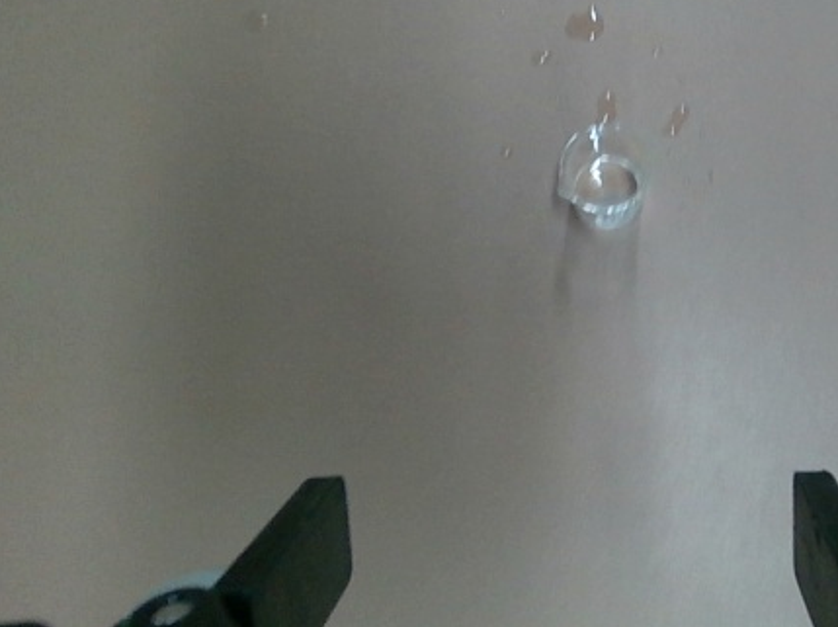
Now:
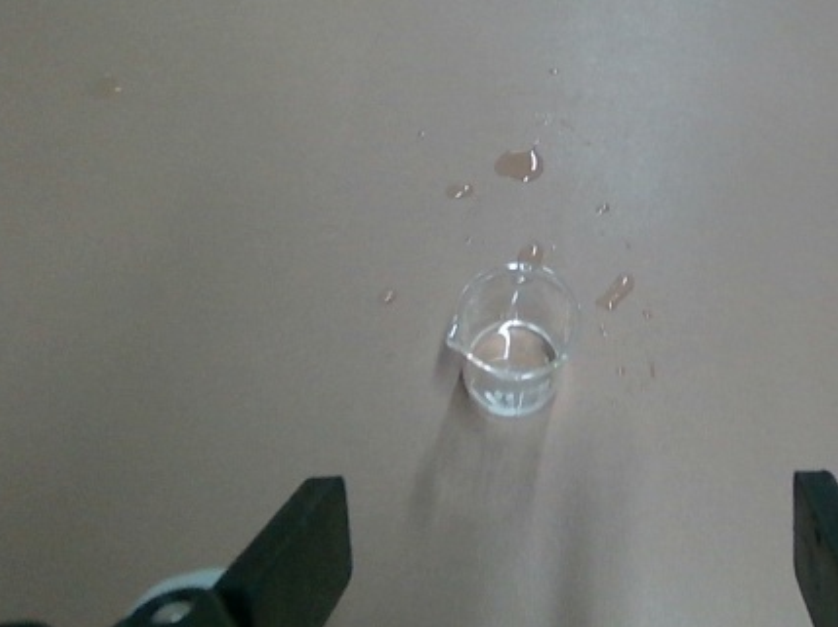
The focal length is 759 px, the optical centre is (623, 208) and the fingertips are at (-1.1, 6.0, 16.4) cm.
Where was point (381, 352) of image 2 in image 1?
[510, 192]
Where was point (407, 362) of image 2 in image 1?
[530, 197]
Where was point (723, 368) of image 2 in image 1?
[765, 168]
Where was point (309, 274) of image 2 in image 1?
[445, 145]
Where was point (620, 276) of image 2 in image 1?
[677, 107]
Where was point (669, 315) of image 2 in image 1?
[719, 133]
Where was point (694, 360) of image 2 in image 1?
[742, 165]
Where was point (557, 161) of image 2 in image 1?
[614, 15]
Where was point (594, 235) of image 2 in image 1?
[653, 75]
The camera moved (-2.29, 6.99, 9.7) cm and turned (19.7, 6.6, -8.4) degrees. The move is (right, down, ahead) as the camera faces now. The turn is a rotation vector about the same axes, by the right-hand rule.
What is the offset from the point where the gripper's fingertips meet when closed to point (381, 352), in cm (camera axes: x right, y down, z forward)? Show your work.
Same point in image 1: (510, 192)
Lens distortion: small
Without the rotation = (510, 192) rotated by (-19.7, -6.6, 8.4) degrees = (394, 439)
Disparity in y = 439 - 352 = 87 px
Pixels from centre = 439 - 208 = 231 px
Depth = (focal length * move down - pixels from centre * move ahead) / disparity = (759 * 6.99 - 231 * 9.7) / 87 = (5305.41 - 2240.7) / 87 = 3064.71 / 87 = 35.2 cm
Right of the camera = (x - centre x) * depth / focal length = (381 - 623) * 35.2 / 759 = -11.2 cm
Down from the camera = (y - centre y) * depth / focal length = (352 - 208) * 35.2 / 759 = 6.7 cm
From the fingertips = (right, down, depth) - fingertips = (-11.2, 6.7, 35.2) - (-1.1, 6.0, 16.4) = (-10.1, 0.7, 18.8) cm
Is that point where the fingertips would close? no
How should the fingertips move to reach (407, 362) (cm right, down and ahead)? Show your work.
Same point in image 1: (530, 197)
Lens distortion: small
Without the rotation = (530, 197) rotated by (-19.7, -6.6, 8.4) degrees = (414, 448)
Disparity in y = 448 - 362 = 86 px
Pixels from centre = 448 - 208 = 240 px
Depth = (focal length * move down - pixels from centre * move ahead) / disparity = (759 * 6.99 - 240 * 9.7) / 86 = (5305.41 - 2328) / 86 = 2977.41 / 86 = 34.6 cm
Right of the camera = (x - centre x) * depth / focal length = (407 - 623) * 34.6 / 759 = -9.8 cm
Down from the camera = (y - centre y) * depth / focal length = (362 - 208) * 34.6 / 759 = 7.0 cm
From the fingertips = (right, down, depth) - fingertips = (-9.8, 7.0, 34.6) - (-1.1, 6.0, 16.4) = (-8.7, 1.0, 18.2) cm
Is that point where the fingertips would close? no
